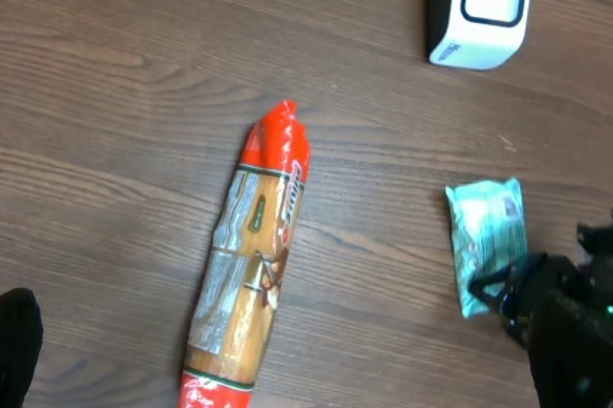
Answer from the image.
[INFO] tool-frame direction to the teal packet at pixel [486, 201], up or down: down
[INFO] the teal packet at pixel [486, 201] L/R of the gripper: right
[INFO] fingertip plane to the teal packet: 33.8 cm
